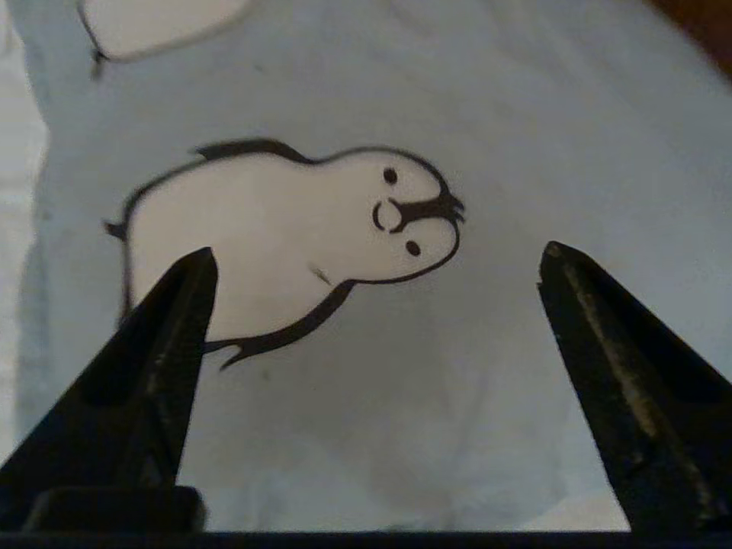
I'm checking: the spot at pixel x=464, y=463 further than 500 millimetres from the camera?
nope

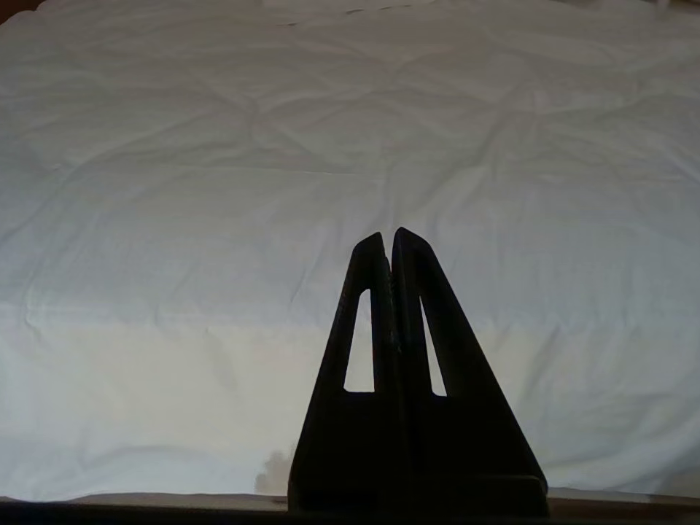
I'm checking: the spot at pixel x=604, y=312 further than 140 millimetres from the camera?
yep

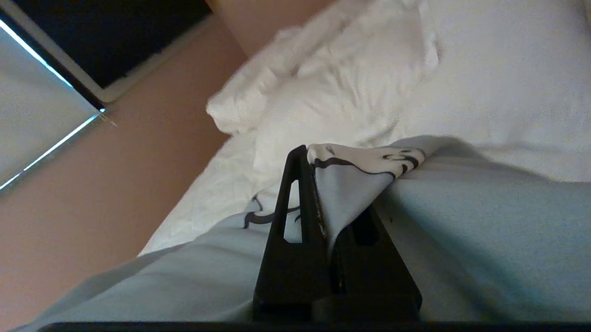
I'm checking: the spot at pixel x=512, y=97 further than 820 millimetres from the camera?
nope

